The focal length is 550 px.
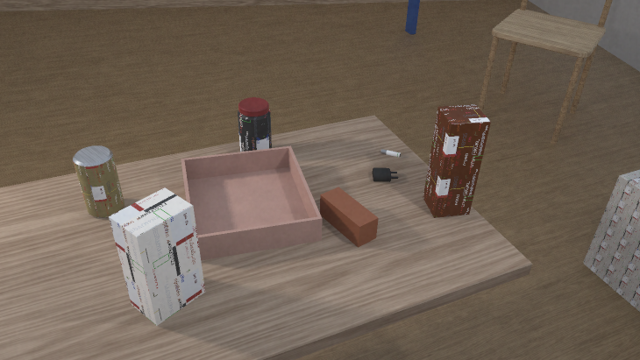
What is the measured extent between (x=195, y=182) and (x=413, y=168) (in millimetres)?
466

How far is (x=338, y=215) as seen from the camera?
100.7cm

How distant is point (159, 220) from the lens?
30.08 inches

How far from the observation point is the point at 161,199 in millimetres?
803

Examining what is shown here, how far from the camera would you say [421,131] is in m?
2.63

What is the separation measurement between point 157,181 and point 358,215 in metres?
0.43

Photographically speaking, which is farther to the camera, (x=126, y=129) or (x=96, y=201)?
(x=126, y=129)

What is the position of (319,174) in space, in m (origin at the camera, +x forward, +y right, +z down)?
(1.178, -0.001, -0.011)

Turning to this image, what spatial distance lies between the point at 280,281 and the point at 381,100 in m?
2.10

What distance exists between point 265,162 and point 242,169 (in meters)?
0.05

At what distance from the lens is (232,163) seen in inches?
45.30

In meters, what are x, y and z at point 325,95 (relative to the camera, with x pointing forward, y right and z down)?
(2.927, 0.031, -0.449)

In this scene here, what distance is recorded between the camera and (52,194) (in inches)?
43.28

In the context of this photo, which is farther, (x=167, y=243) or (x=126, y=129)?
(x=126, y=129)

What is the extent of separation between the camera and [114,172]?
1.01 metres

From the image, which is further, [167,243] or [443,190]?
[443,190]

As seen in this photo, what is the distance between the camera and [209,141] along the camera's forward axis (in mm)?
2511
